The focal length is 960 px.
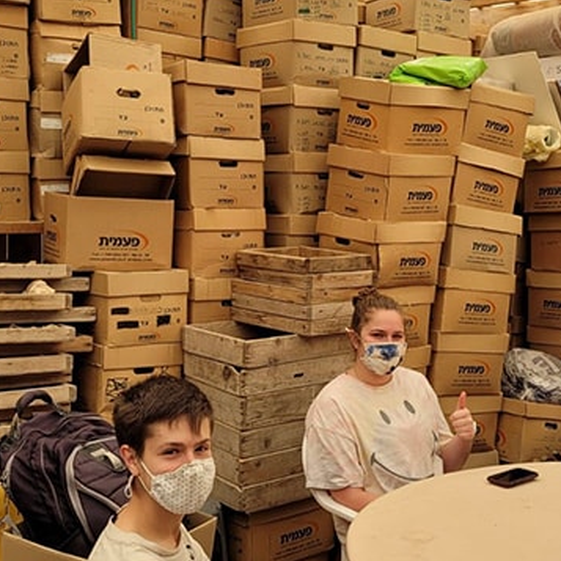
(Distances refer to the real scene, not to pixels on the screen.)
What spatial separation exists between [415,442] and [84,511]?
3.44ft

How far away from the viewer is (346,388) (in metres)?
2.84

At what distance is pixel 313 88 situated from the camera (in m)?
4.33

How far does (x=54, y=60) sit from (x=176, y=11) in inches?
28.1

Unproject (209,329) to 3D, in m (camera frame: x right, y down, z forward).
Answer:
(-0.29, 0.20, 3.88)

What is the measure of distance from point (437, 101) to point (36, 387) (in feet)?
6.52

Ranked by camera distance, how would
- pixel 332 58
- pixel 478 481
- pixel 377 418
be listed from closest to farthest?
pixel 478 481 < pixel 377 418 < pixel 332 58

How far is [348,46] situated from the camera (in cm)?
458

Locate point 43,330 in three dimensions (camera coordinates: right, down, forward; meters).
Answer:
(-0.82, 0.18, 3.35)

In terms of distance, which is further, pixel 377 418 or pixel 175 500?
pixel 377 418

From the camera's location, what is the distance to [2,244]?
4408mm

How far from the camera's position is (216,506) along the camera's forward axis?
3.27 m

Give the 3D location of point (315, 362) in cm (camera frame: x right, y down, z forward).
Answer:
(13, 30, 349)

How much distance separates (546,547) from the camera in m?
1.85

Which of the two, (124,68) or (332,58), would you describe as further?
(332,58)

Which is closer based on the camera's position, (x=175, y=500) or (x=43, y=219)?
(x=175, y=500)

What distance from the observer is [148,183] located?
3900 mm

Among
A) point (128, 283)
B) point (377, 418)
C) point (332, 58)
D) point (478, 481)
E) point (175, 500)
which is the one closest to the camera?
point (175, 500)

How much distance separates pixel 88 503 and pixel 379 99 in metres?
2.32

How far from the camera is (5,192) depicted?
4.10 m

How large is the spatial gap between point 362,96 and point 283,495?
1723 millimetres

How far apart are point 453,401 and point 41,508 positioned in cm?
226

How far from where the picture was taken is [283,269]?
3635 mm
